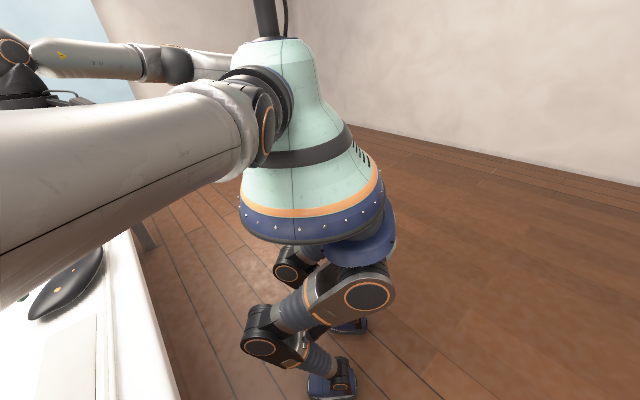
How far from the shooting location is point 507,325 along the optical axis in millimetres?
1087

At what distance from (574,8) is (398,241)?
2.00 metres

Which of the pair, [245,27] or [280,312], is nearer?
[280,312]

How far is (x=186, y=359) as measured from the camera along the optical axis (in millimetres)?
1092

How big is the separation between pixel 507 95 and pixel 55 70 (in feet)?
9.21

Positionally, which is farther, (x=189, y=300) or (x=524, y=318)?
(x=189, y=300)

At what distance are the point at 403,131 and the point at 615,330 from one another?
2516 mm

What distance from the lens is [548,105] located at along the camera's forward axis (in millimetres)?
2011

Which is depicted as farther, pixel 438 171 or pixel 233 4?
pixel 233 4

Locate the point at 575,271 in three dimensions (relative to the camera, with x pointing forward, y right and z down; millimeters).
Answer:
(1281, 1302, 364)

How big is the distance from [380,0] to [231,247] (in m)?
2.92

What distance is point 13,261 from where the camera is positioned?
0.09 m

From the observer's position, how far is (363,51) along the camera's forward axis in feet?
10.14

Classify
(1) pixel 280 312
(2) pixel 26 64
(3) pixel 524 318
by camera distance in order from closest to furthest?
(2) pixel 26 64, (1) pixel 280 312, (3) pixel 524 318

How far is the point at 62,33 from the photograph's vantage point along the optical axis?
2.28 metres

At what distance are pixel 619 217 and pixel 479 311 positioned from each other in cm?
129.1

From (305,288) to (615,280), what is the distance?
1589mm

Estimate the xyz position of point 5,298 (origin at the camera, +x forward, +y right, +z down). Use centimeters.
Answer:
(9.1, -11.4, 3.6)

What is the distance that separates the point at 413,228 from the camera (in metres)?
1.67

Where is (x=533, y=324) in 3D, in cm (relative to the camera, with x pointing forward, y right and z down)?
(108.0, 91.7, 53.5)

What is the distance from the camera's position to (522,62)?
6.643 feet

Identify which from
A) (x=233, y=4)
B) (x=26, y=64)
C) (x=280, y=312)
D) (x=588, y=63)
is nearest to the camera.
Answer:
(x=26, y=64)

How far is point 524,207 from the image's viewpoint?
1748mm
